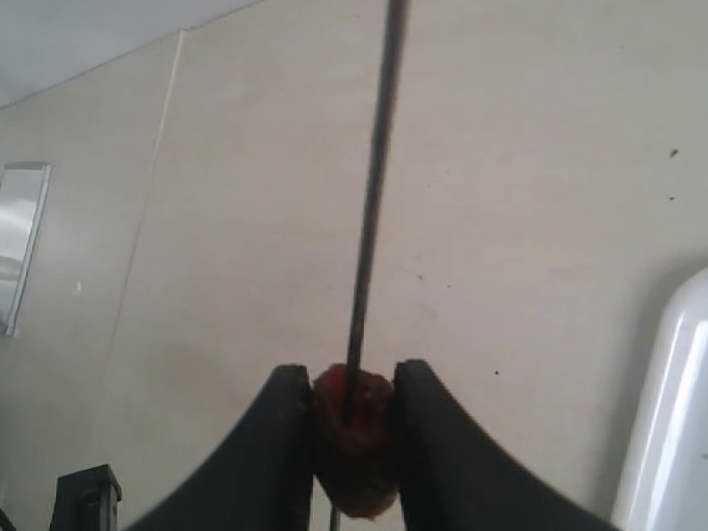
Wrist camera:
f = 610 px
Q: What's the camera's distance to the surface at [506, 156]? Give it in meters.
A: about 0.330 m
Q: Estimate the distance between the camera and the surface at [526, 497]. Give it in meters.
A: about 0.074 m
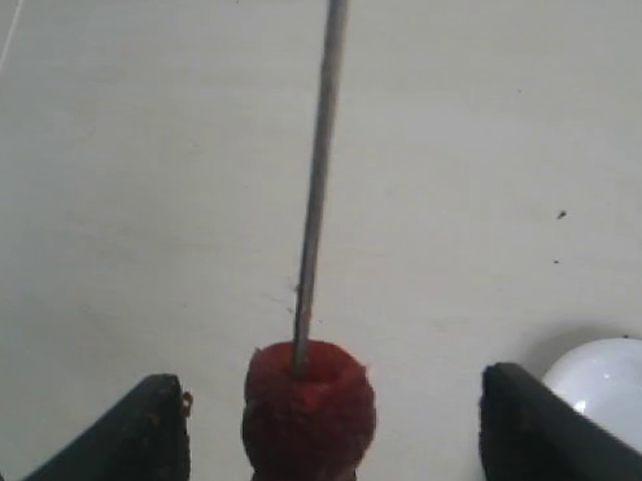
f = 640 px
Q: What's the camera's distance to the surface at [95, 39]? Give it in meters.
A: about 0.542 m
Q: Estimate the distance between the camera and the surface at [463, 148]. Give it in meters.
A: about 0.302 m
